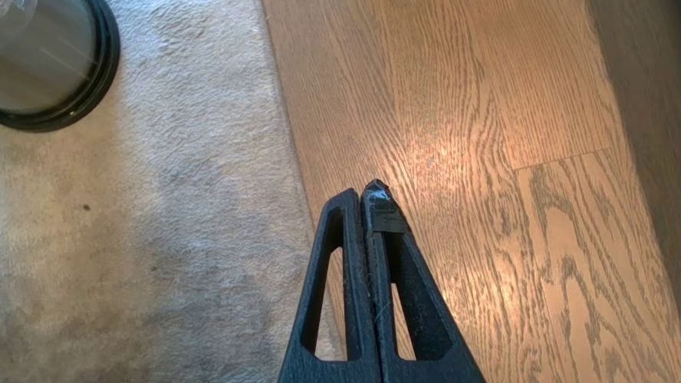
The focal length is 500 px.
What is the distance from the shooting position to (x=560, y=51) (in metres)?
0.666

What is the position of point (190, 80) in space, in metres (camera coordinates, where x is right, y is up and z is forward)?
(-0.205, 0.149, 0.669)

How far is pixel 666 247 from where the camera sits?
2.082 feet

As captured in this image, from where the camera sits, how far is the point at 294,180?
650mm

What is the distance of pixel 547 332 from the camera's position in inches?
24.63

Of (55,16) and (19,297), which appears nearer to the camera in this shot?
(55,16)

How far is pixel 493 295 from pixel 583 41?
352 millimetres

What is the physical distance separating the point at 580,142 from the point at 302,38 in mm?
390

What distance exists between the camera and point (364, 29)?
0.676 meters

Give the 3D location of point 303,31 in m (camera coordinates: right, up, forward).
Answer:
(-0.052, 0.216, 0.677)

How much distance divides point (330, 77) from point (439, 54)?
148 millimetres

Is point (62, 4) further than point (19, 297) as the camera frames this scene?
No

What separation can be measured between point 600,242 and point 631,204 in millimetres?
63

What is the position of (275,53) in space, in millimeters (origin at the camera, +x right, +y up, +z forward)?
(-90, 186, 674)

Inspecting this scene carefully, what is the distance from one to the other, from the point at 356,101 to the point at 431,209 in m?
0.174

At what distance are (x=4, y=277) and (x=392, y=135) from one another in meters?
0.558

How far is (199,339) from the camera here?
0.627 metres

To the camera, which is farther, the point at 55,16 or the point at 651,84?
the point at 651,84

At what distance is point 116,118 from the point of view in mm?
664

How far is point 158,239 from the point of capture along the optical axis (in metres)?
0.643

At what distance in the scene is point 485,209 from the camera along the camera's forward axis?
2.115ft
